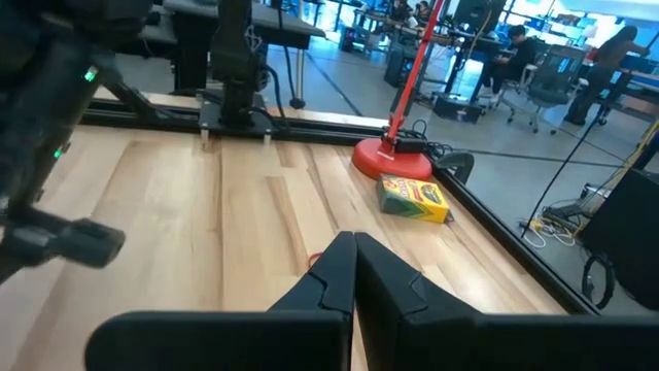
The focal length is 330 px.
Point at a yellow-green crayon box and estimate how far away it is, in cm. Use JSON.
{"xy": [410, 199], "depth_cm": 48.4}
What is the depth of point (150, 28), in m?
0.899
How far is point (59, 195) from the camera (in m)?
0.376
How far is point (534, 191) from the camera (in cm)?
280.1
